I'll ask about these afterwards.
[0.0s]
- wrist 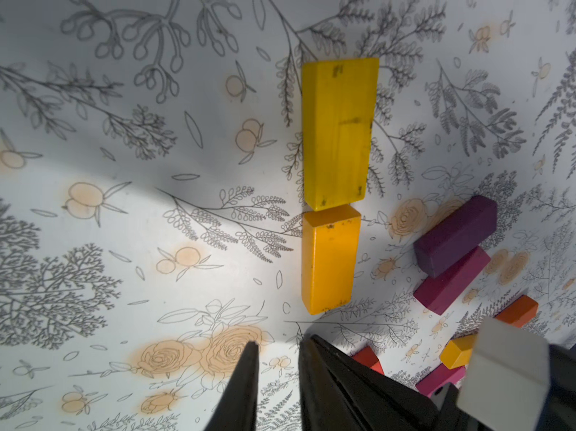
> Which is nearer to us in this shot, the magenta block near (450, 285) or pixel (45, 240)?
Pixel (45, 240), I think.
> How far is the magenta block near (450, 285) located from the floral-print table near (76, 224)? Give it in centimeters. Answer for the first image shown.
Looks like 24.2 cm.
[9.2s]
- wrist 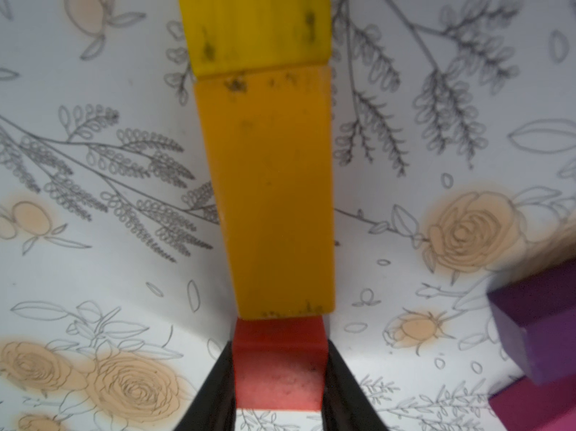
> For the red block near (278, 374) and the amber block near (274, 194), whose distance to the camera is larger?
The more distant is the red block.
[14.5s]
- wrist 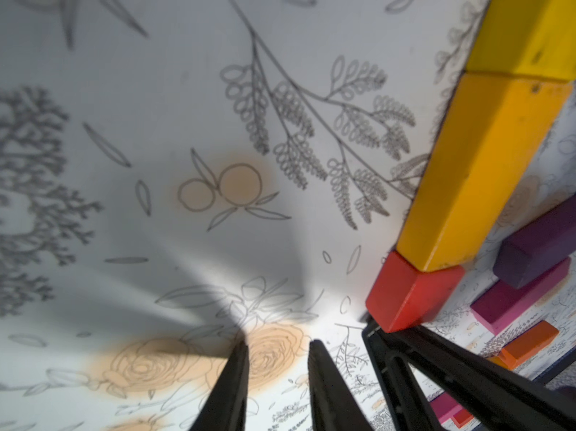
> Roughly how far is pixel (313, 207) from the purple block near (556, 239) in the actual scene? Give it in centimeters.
Close to 14.5 cm.
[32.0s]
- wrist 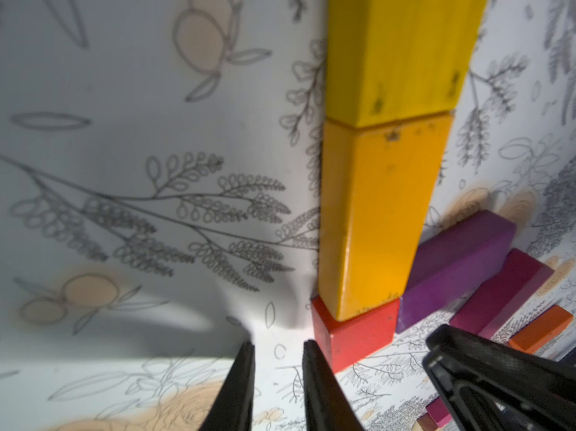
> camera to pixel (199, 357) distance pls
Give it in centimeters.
I'd estimate 8.6 cm.
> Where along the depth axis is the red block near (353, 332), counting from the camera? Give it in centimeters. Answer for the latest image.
Depth: 9.0 cm.
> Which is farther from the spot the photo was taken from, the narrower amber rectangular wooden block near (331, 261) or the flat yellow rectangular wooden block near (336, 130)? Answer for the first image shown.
I'd go with the narrower amber rectangular wooden block.
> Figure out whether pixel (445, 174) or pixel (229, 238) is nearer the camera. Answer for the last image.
Pretty sure it's pixel (229, 238).
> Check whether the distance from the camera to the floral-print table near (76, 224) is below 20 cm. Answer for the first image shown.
yes
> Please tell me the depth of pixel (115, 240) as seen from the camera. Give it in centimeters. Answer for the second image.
It's about 7.7 cm away.
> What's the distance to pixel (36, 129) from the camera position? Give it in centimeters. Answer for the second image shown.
It's roughly 6.4 cm from the lens.
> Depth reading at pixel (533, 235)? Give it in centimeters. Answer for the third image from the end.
Depth: 8.1 cm.
